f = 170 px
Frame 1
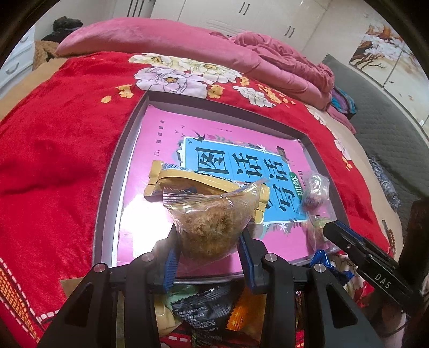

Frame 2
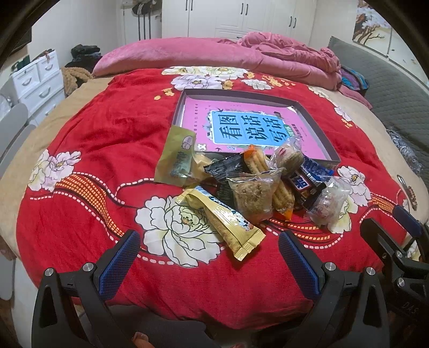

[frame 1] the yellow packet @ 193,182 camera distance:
5.4 in
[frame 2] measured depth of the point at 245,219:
6.6 in
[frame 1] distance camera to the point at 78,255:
3.5 in
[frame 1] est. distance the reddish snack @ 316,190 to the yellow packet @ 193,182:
6.4 in
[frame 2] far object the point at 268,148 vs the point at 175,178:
The point at 268,148
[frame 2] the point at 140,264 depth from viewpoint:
5.7 in
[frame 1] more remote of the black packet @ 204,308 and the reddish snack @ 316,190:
The reddish snack
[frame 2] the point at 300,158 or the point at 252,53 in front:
The point at 300,158
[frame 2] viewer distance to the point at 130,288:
5.1 in
